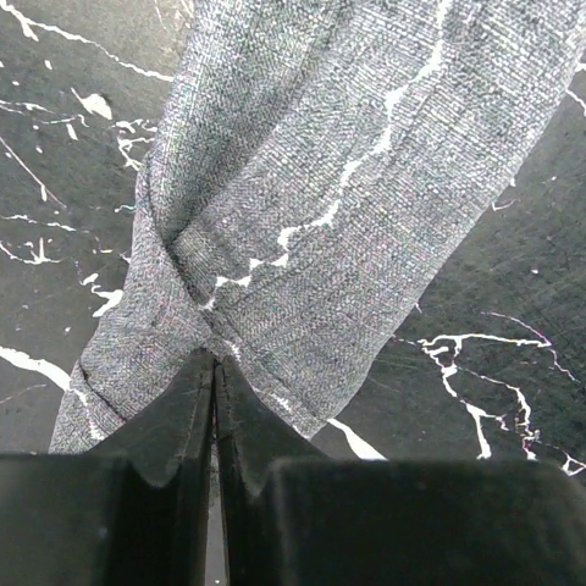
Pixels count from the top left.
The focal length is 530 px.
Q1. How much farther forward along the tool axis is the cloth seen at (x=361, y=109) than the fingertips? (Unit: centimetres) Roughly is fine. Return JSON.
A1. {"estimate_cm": 3}

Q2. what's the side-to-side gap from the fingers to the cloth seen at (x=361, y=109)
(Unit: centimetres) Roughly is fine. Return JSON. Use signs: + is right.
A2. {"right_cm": 3}

